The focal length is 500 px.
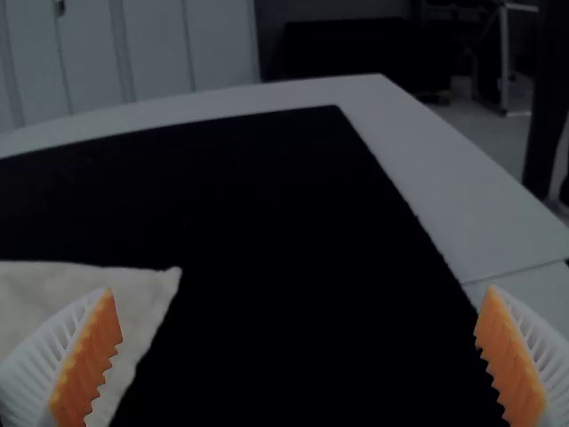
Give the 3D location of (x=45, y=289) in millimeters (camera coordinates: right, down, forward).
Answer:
(-246, 67, 432)

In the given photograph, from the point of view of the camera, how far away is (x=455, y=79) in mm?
3809

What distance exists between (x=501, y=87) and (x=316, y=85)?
7.777 feet

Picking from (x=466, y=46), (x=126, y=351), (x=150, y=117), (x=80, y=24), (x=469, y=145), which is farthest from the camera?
(x=466, y=46)

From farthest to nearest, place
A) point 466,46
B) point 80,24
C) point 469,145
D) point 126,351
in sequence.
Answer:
point 466,46, point 80,24, point 469,145, point 126,351

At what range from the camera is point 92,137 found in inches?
34.45

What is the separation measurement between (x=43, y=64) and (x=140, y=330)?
339.6 cm

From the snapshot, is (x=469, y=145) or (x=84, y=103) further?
(x=84, y=103)

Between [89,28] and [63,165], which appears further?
[89,28]

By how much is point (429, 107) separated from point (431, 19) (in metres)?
0.897

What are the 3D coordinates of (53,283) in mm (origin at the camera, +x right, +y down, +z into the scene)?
(-241, 62, 444)

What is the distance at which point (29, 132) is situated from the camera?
3.217ft

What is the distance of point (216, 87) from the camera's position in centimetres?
337.2

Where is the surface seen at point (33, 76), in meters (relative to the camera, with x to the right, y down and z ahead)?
(-1.943, -1.099, 3.061)

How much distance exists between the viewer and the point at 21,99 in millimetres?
3132

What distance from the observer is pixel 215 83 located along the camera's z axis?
11.004ft

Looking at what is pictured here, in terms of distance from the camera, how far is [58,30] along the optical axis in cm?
292.8

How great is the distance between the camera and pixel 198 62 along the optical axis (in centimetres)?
325.5

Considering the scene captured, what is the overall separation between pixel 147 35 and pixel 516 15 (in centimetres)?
255.4

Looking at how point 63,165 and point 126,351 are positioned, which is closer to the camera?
point 126,351

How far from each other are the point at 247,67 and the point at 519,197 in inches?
118.56

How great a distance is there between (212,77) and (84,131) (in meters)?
2.557

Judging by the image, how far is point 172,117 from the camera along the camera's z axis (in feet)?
3.042
